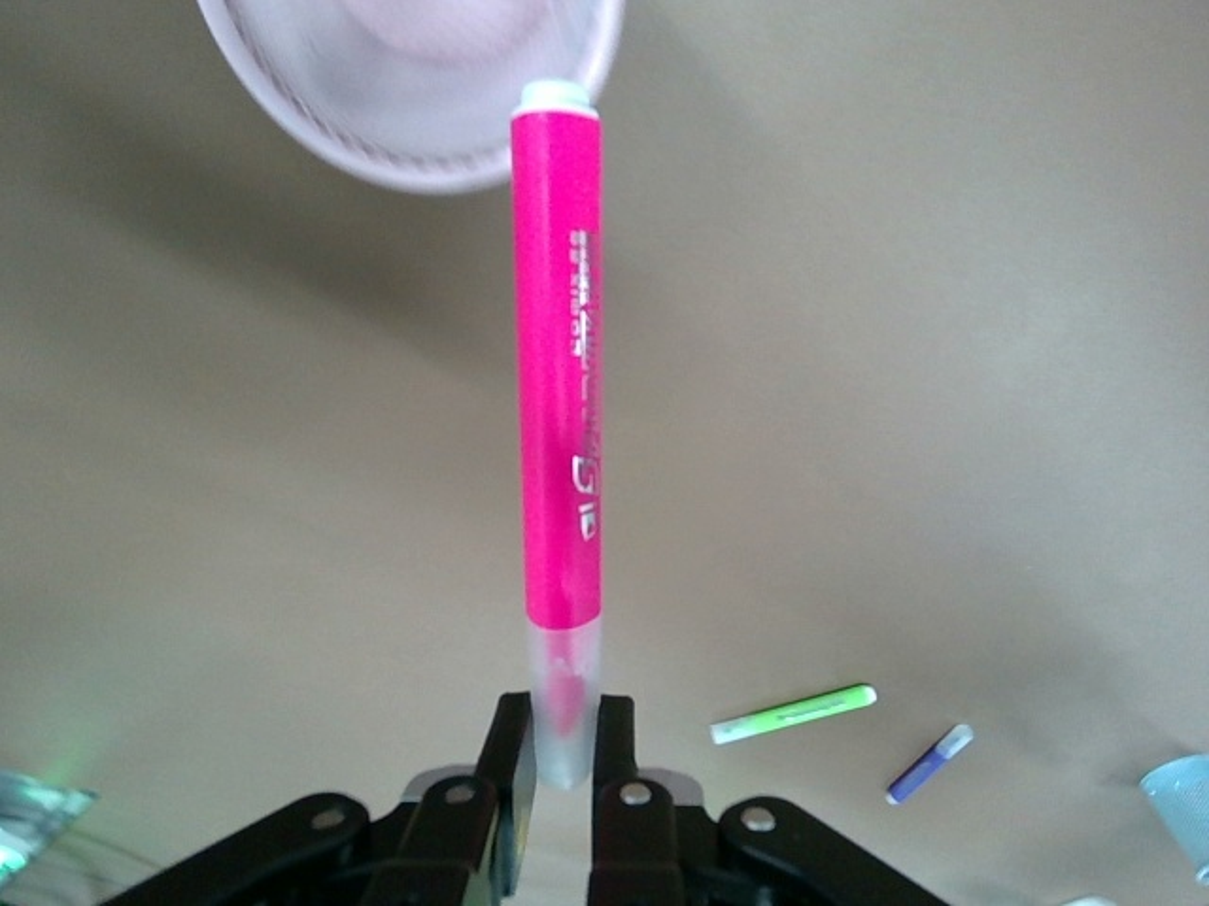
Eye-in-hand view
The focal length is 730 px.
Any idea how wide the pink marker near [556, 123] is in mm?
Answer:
Measured across, the pink marker near [556, 123] comes to 14mm.
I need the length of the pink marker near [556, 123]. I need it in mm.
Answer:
The overall length of the pink marker near [556, 123] works out to 132mm.
